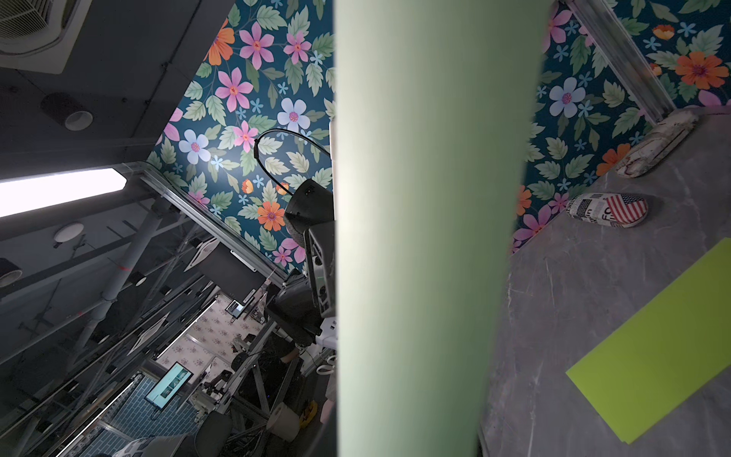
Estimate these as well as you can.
Give me the depth of the spot at pixel [530, 386].
Options: 21.3 cm | 9.9 cm | 98.6 cm | 45.8 cm
45.8 cm
I want to know how far the spot at pixel [184, 186] is from the camera.
Options: 128.3 cm | 75.4 cm
75.4 cm
How far is the spot at pixel [594, 26] from me, looking through this camera?
Options: 59.0 cm | 34.9 cm | 20.7 cm
59.0 cm
how far between the spot at pixel [273, 138] and the spot at pixel [184, 186]
Options: 17.6 cm | 30.6 cm | 10.1 cm
30.6 cm
Straight-line distance, the spot at pixel [184, 175] to the spot at pixel [625, 48]?
Options: 117.8 cm | 200.9 cm
117.8 cm
What's the distance from my viewpoint to the spot at pixel [544, 71]?
Options: 43.1 cm | 29.0 cm | 64.2 cm
64.2 cm
does the spot at pixel [273, 138] exceed 180 cm in distance from the camera
Options: Yes | No
No
